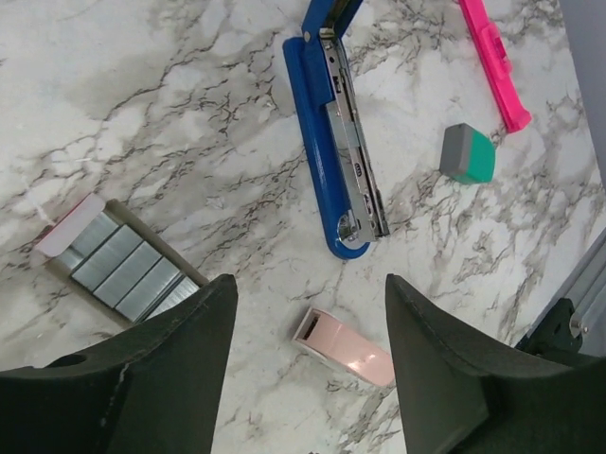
**Question:** Estimate how far from the lens pixel (107,351) is.
[A] 3.9 cm
[B] 35.9 cm
[C] 17.1 cm
[D] 8.2 cm
**Answer:** [D] 8.2 cm

**Question:** Out of pixel (343,188) and pixel (522,358), which is closer in?
[A] pixel (343,188)
[B] pixel (522,358)
**Answer:** [B] pixel (522,358)

**Question:** Could you estimate how far pixel (217,132) is from the camera?
[A] 53.2 cm
[B] 24.6 cm
**Answer:** [B] 24.6 cm

**Question:** Looking at this photo, what's the depth of pixel (236,325)?
[A] 51.8 cm
[B] 25.0 cm
**Answer:** [B] 25.0 cm

